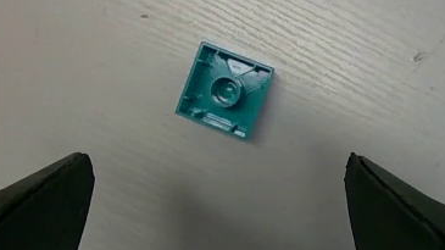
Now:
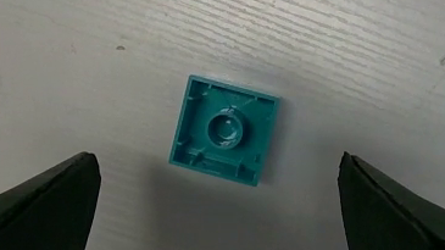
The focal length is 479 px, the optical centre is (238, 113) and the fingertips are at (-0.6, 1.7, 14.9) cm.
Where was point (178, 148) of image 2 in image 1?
[184, 102]
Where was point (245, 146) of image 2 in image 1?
[240, 110]
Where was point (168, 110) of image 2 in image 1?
[179, 72]
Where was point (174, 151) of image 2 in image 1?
[181, 104]
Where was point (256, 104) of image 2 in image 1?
[254, 73]
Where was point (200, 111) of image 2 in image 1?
[206, 74]
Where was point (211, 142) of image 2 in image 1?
[212, 100]
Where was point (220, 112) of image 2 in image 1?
[223, 75]
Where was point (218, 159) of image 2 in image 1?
[216, 118]
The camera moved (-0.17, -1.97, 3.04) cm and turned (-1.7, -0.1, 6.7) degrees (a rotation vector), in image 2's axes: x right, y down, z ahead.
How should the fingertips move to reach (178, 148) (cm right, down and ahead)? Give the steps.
Same point in image 1: (184, 102)
Lens distortion: small
With the camera's turn undone = (184, 102) rotated by (1.7, 0.1, -6.7) degrees = (183, 94)
Shift in y = 94 − 148 = -54 px
Pixels from centre = 94 − 113 = -19 px
Depth = (focal length × move down − pixels from centre × move ahead) ÷ shift = (479 × (-1.97) − (-19) × 3.04) ÷ (-54) = (-943.63 − (-57.76)) ÷ (-54) = -885.87 ÷ (-54) = 16.4 cm
Right of the camera = (x − centre x) × depth ÷ focal length = (178 − 238) × 16.4 ÷ 479 = -2.1 cm
Down from the camera = (y − centre y) × depth ÷ focal length = (148 − 113) × 16.4 ÷ 479 = 1.2 cm
From the fingertips = (right, down, depth) − fingertips = (-2.1, 1.2, 16.4) − (-0.6, 1.7, 14.9) = (-1.5, -0.5, 1.5) cm
Between the fingers? maybe
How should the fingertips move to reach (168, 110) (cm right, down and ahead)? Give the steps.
Same point in image 1: (179, 72)
Lens distortion: small
With the camera's turn undone = (179, 72) rotated by (1.7, 0.1, -6.7) degrees = (174, 65)
Shift in y = 65 − 110 = -45 px
Pixels from centre = 65 − 113 = -48 px
Depth = (focal length × move down − pixels from centre × move ahead) ÷ shift = (479 × (-1.97) − (-48) × 3.04) ÷ (-45) = (-943.63 − (-145.92)) ÷ (-45) = -797.71 ÷ (-45) = 17.7 cm
Right of the camera = (x − centre x) × depth ÷ focal length = (168 − 238) × 17.7 ÷ 479 = -2.6 cm
Down from the camera = (y − centre y) × depth ÷ focal length = (110 − 113) × 17.7 ÷ 479 = -0.1 cm
From the fingertips = (right, down, depth) − fingertips = (-2.6, -0.1, 17.7) − (-0.6, 1.7, 14.9) = (-2.0, -1.8, 2.8) cm
Between the fingers? no
